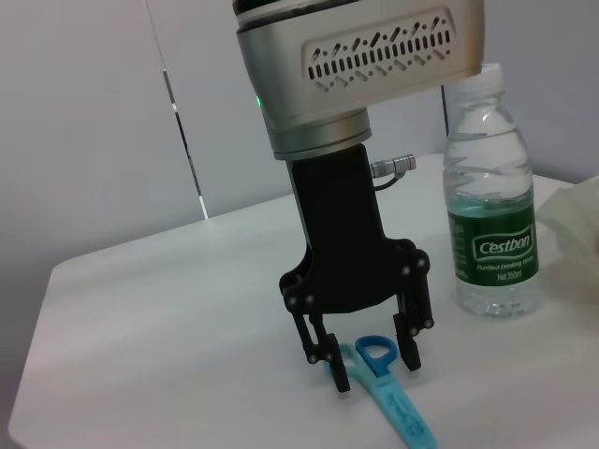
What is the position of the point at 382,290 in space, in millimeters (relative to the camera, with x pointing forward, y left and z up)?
(317, -43, -36)

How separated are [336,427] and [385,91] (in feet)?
0.657

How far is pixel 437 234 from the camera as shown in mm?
594

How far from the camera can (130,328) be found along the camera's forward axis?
530 millimetres

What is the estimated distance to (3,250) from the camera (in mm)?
771

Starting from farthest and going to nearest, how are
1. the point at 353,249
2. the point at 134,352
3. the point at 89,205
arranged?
the point at 89,205, the point at 134,352, the point at 353,249

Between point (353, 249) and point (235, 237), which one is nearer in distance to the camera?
point (353, 249)

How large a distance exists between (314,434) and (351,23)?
0.232 meters

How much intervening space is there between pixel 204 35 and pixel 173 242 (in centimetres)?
28.2

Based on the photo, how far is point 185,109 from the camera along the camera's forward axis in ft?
2.587

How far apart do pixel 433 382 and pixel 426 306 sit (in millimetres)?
58

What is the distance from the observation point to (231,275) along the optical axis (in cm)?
60.2

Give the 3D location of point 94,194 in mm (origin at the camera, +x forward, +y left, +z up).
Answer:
(787, 290, 44)

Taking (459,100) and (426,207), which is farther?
(426,207)

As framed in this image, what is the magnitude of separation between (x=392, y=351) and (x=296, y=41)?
23.3 centimetres

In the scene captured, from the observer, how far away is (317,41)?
0.256m

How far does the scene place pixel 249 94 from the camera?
0.805 meters

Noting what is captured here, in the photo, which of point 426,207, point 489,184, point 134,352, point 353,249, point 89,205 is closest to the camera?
point 353,249

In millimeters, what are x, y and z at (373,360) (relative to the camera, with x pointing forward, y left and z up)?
(388, -47, -92)

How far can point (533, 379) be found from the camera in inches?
13.72

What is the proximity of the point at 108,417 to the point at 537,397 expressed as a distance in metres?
0.284

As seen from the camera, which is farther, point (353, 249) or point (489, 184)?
point (489, 184)

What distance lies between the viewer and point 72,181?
77.4 centimetres
